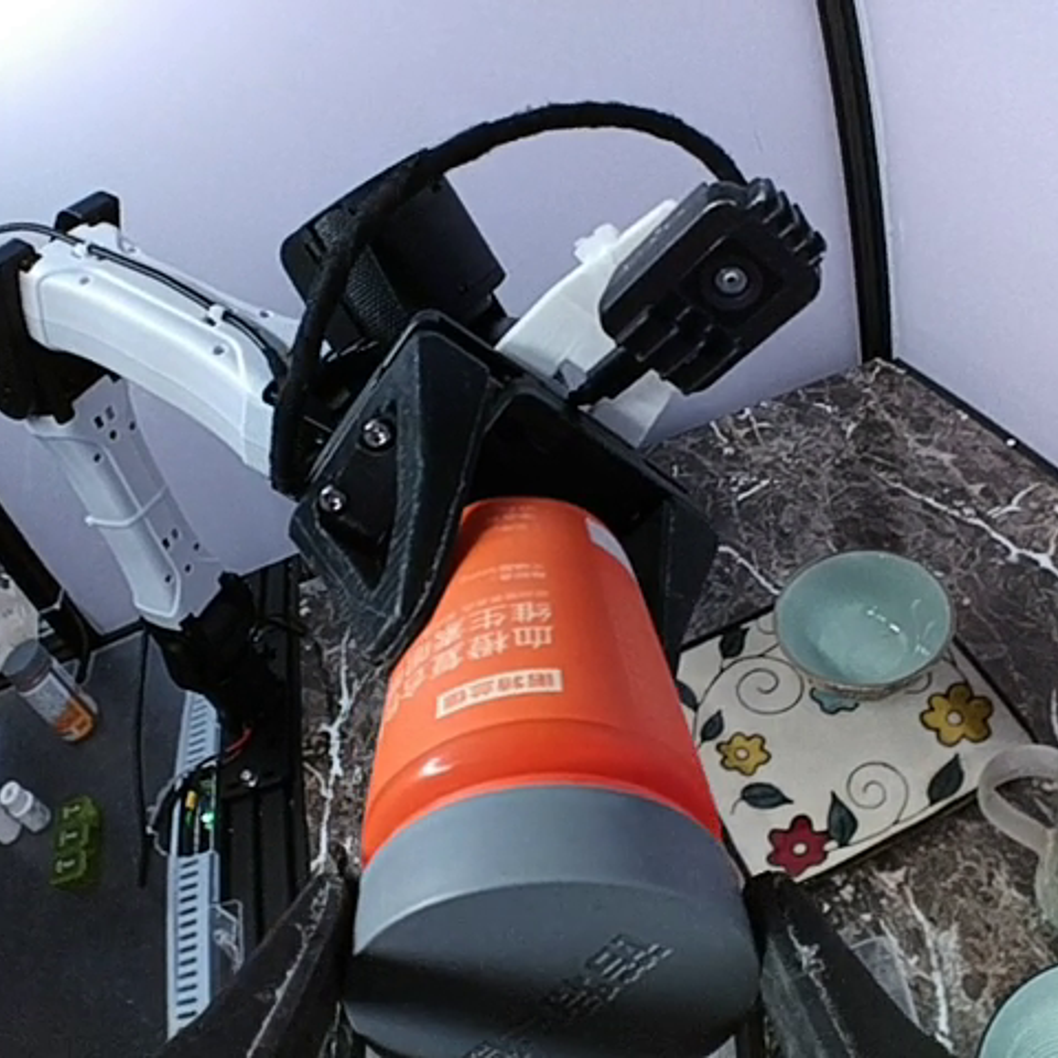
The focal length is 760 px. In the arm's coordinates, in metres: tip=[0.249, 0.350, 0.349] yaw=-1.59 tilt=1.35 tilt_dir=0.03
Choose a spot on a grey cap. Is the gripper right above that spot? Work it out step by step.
Grey cap: pixel (536, 920)
Where the gripper would land: (550, 914)
Gap right in the image ≈ 0.004 m
Gap up in the image ≈ -0.009 m
Image right, in the arm's axes = (cos(yaw), sin(yaw)) = (cos(-1.59), sin(-1.59)) = (-0.019, -1.000)
Image up, in the arm's axes = (-sin(yaw), cos(yaw)) = (1.000, -0.019)
Move = gap right × image right + gap up × image up = 0.004 × (-0.019, -1.000) + (-0.009) × (1.000, -0.019) = (-0.009, -0.004) m
Goal = tip + move = (0.249, 0.350) + (-0.009, -0.004) = (0.240, 0.346) m
Length of the move = √((-0.009)² + (-0.004)²) = 0.010 m
Lined up (within 0.02 m)? 0.010 < 0.02, so yes
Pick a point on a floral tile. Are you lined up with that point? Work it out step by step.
Floral tile: pixel (816, 772)
Where the gripper would land: (550, 914)
Gap right in the image ≈ 0.094 m
Gap up in the image ≈ 0.212 m
Image right, in the arm's axes = (cos(yaw), sin(yaw)) = (cos(-1.59), sin(-1.59)) = (-0.019, -1.000)
Image up, in the arm's axes = (-sin(yaw), cos(yaw)) = (1.000, -0.019)
Move = gap right × image right + gap up × image up = 0.094 × (-0.019, -1.000) + 0.212 × (1.000, -0.019) = (0.210, -0.098) m
Goal = tip + move = (0.249, 0.350) + (0.210, -0.098) = (0.459, 0.252) m
Length of the move = √(0.210² + (-0.098)²) = 0.232 m
Lined up (within 0.02 m)? 0.232 ≥ 0.02, so no
